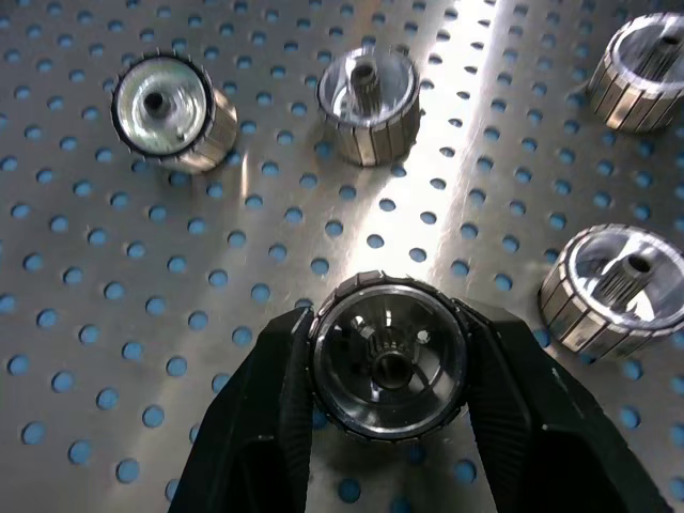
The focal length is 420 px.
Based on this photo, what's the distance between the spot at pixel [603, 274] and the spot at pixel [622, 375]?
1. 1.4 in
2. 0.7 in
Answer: 1. 1.4 in
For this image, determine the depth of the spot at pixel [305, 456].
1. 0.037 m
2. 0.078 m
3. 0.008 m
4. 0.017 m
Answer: 2. 0.078 m
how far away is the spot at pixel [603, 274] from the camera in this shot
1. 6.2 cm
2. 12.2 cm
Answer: 2. 12.2 cm
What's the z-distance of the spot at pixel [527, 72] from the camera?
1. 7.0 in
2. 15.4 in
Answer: 1. 7.0 in
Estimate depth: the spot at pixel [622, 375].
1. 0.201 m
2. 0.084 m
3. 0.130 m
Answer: 3. 0.130 m
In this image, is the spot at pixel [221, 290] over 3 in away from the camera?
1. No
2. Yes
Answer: 2. Yes
